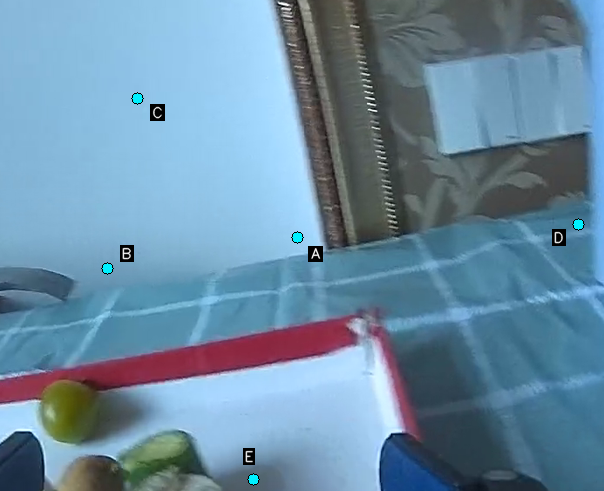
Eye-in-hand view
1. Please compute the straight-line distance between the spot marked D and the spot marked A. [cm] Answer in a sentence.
The Euclidean distance from the spot marked D to the spot marked A measures 31.8 centimetres.
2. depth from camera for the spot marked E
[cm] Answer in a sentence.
As far as I can tell, the spot marked E is 27.6 centimetres from the camera.
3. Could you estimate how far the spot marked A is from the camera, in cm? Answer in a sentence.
The camera sees the spot marked A at a depth of 72.6 centimetres.
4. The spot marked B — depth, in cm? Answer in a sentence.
As far as I can tell, the spot marked B is 73.9 centimetres from the camera.
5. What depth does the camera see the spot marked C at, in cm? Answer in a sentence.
From the viewpoint of this photo, the spot marked C is 68.6 centimetres away.
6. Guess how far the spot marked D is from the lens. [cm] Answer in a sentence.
The spot marked D has a depth from the camera of 52.1 centimetres.
